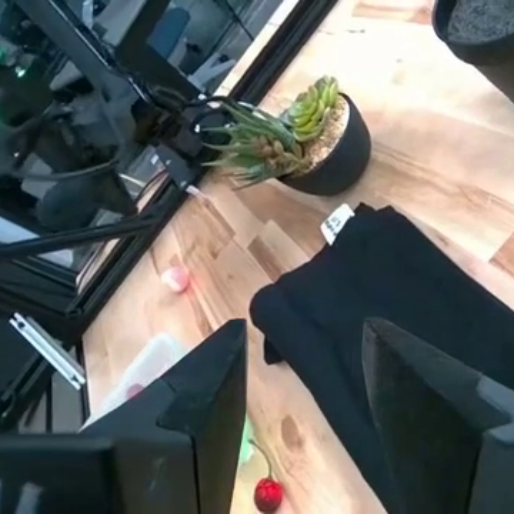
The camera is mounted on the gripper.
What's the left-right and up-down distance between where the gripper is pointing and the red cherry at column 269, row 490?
left: 10 mm, down: 228 mm

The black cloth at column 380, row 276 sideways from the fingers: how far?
right: 79 mm

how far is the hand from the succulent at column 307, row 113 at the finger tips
356 mm

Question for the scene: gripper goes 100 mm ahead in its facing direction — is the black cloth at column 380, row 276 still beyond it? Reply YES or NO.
YES

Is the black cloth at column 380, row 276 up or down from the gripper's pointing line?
down

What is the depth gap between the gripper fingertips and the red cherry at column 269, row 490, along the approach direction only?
166 mm

